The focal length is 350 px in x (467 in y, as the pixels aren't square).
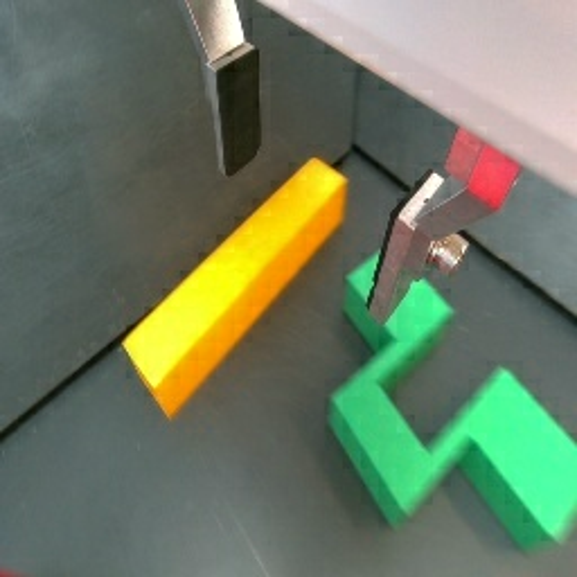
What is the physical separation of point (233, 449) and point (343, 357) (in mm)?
94

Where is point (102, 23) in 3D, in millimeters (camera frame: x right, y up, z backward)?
(-131, 146, -255)

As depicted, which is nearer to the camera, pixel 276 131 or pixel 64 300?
pixel 64 300

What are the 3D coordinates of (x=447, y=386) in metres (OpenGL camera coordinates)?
(0.118, -0.051, -0.250)

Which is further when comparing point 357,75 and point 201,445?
point 357,75

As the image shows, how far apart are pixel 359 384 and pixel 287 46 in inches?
9.62

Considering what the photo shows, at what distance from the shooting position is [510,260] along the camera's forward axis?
293mm

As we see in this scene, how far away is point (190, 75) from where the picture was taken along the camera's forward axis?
28.6 cm

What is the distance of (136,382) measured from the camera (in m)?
0.26

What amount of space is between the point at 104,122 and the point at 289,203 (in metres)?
0.15

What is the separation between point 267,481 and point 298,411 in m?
0.04

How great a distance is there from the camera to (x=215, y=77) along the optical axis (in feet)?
0.47

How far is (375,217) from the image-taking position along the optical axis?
33.3 cm

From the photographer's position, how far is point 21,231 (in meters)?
0.24

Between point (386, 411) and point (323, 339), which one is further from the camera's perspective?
point (323, 339)

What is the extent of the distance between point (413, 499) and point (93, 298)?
23.4cm

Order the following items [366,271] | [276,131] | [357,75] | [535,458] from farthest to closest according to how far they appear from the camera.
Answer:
1. [357,75]
2. [276,131]
3. [366,271]
4. [535,458]

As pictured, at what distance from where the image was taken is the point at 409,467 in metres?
0.20

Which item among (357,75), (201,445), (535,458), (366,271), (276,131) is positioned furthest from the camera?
(357,75)

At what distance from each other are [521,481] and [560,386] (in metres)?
0.09

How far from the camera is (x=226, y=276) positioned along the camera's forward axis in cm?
25.5

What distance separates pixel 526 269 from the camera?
286mm

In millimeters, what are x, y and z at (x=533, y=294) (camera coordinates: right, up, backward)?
(205, -2, -285)
